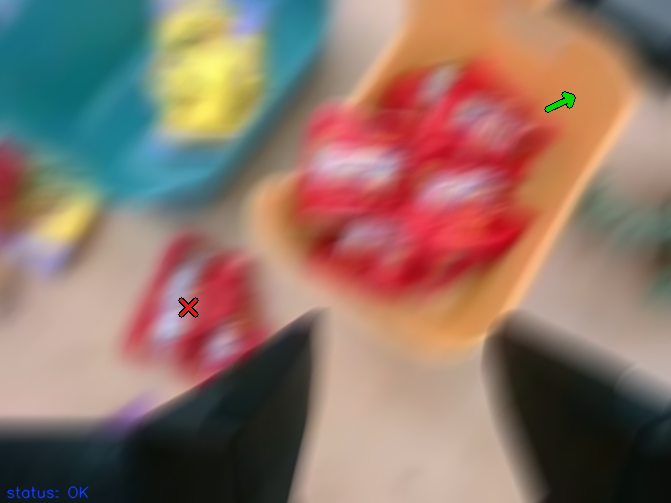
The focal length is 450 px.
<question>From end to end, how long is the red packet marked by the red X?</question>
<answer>2.9 inches</answer>
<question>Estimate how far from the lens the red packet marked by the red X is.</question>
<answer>11.0 inches</answer>
